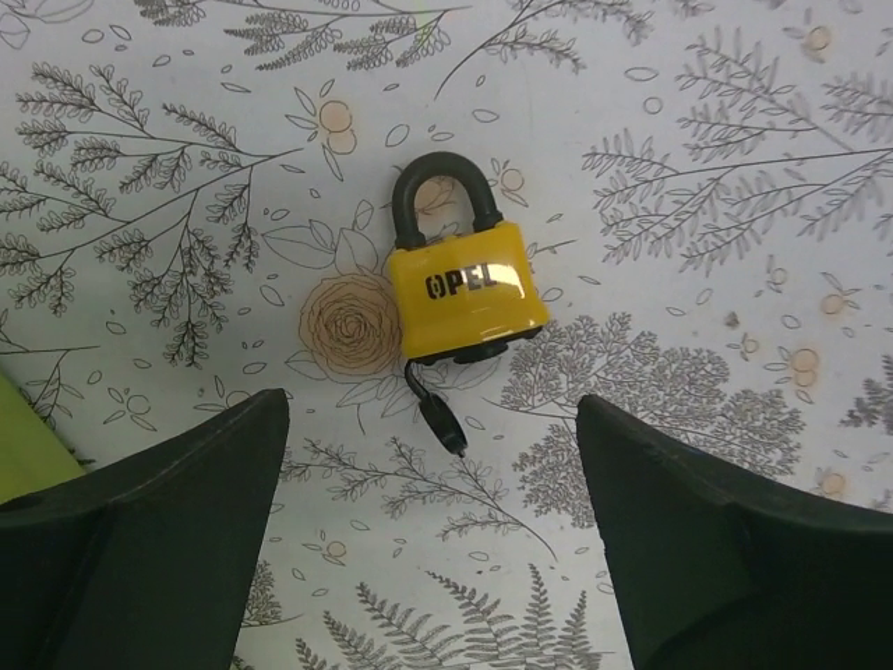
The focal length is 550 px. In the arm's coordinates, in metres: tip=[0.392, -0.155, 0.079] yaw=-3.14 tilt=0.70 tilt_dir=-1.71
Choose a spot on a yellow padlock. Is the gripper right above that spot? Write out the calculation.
Yellow padlock: pixel (469, 300)
Going straight down, the gripper lands at: (417, 368)
Offset right in the picture: about 0.015 m
Offset up in the picture: about 0.025 m
Picture right, in the arm's axes = (cos(yaw), sin(yaw)) = (cos(-3.14), sin(-3.14)) = (-1.000, -0.002)
Picture up, in the arm's axes = (-sin(yaw), cos(yaw)) = (0.002, -1.000)
Move = offset right * picture right + offset up * picture up = 0.015 * (-1.000, -0.002) + 0.025 * (0.002, -1.000) = (-0.015, -0.025) m
Goal = tip + move = (0.392, -0.155) + (-0.015, -0.025) = (0.377, -0.180) m
Length of the move = sqrt((-0.015)^2 + (-0.025)^2) = 0.029 m
Lined up (within 0.02 m)? 0.029 >= 0.02, so no
